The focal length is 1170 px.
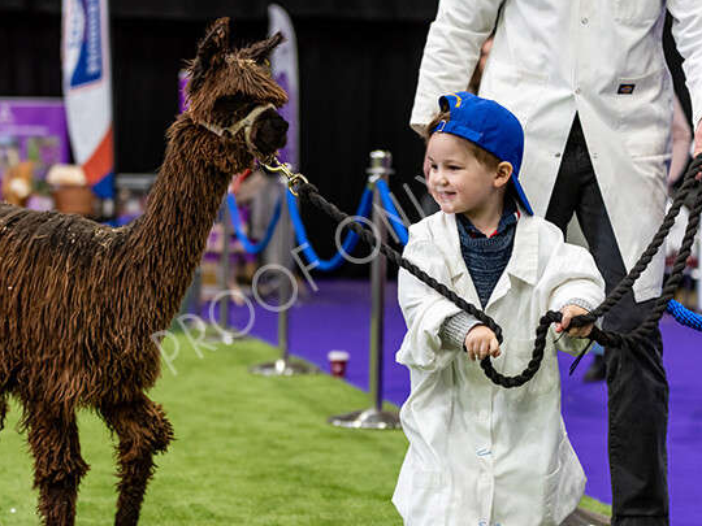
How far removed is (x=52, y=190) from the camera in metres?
10.2

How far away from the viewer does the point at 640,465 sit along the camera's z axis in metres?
2.82

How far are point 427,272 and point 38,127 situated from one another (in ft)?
29.9

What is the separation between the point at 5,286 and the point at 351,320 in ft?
25.2

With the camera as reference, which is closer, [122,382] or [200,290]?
[122,382]

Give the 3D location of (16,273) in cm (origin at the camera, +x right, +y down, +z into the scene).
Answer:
(-78, 2, 271)

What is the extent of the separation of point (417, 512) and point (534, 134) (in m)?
1.03

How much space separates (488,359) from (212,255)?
9103 mm

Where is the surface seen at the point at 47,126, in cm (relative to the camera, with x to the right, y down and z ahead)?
(-286, -129, 1096)

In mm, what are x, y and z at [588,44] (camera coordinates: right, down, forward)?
(581, -535, 2901)

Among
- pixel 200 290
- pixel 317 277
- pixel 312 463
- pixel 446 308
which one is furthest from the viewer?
pixel 317 277

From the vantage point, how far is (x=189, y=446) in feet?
15.3

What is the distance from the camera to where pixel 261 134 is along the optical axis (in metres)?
2.56

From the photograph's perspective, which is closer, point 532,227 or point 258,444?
point 532,227

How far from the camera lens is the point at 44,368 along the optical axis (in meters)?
2.66

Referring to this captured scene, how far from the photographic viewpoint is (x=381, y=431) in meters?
5.08

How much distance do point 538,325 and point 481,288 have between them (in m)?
0.18

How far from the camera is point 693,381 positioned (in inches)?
273

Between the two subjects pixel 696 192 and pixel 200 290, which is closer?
pixel 696 192

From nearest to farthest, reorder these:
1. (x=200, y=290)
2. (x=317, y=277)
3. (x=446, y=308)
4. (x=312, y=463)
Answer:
(x=446, y=308), (x=312, y=463), (x=200, y=290), (x=317, y=277)

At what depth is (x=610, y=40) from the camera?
114 inches

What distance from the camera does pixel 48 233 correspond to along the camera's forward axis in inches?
109

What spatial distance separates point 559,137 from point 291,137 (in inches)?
218
